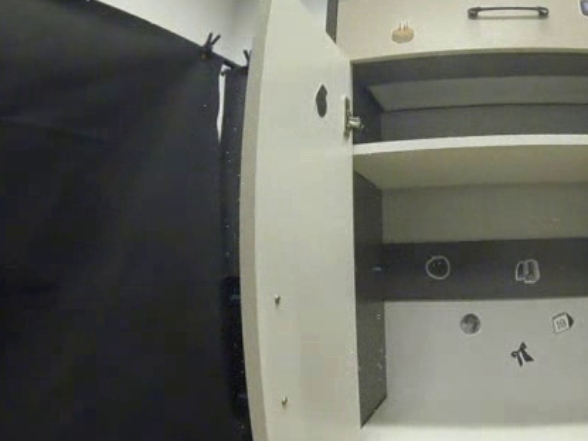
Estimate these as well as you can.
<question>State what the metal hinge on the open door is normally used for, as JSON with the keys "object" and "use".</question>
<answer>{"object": "hinge", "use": "attaching a door so it can swing open and closed"}</answer>
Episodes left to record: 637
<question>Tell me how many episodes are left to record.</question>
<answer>637 episodes</answer>
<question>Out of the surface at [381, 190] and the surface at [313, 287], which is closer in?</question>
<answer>the surface at [313, 287]</answer>
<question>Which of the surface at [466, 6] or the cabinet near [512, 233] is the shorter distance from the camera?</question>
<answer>the surface at [466, 6]</answer>
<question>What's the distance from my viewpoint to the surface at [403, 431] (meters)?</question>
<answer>0.566 m</answer>
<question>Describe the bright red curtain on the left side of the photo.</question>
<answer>The large sheet of fabric on the left is black, not red.</answer>
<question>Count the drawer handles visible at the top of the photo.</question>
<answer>There is one drawer handle visible.</answer>
